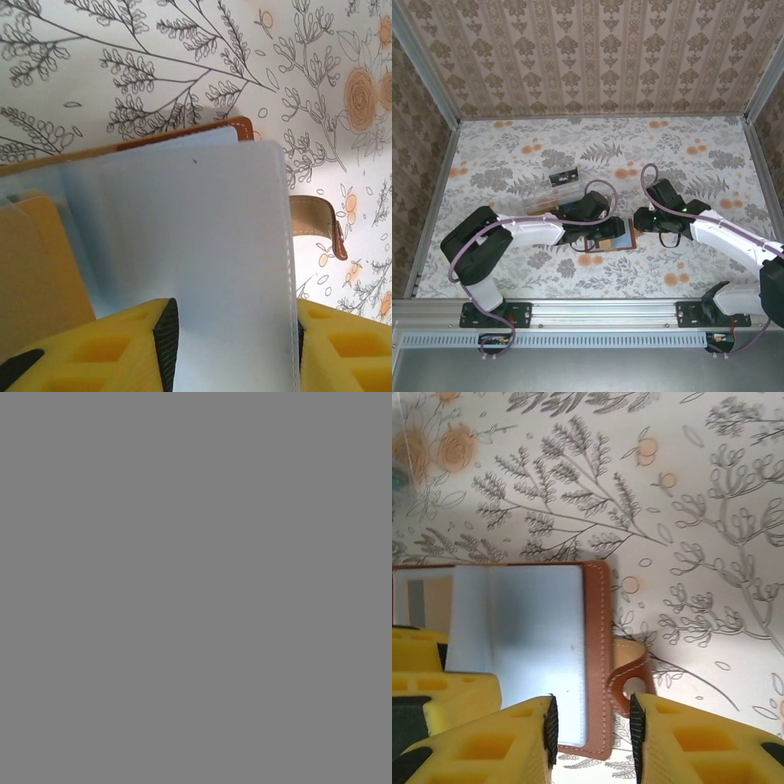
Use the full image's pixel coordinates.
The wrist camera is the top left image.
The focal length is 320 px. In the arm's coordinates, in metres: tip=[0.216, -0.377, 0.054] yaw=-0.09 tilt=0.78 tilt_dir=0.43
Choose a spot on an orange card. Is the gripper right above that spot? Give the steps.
Orange card: at (16, 277)
Going straight down, the gripper lands at: (229, 312)
Offset right in the image ≈ -0.050 m
Offset up in the image ≈ 0.018 m
Image right, in the arm's axes = (cos(yaw), sin(yaw)) = (cos(-0.09), sin(-0.09)) = (0.996, -0.090)
Image up, in the arm's axes = (-sin(yaw), cos(yaw)) = (0.090, 0.996)
Move = offset right · image right + offset up · image up = -0.050 · (0.996, -0.090) + 0.018 · (0.090, 0.996) = (-0.048, 0.022) m
Target = tip + move = (0.216, -0.377) + (-0.048, 0.022) = (0.168, -0.355) m
Length of the move = √((-0.048)² + 0.022²) = 0.053 m
Lined up (within 0.02 m)? 0.053 ≥ 0.02, so no
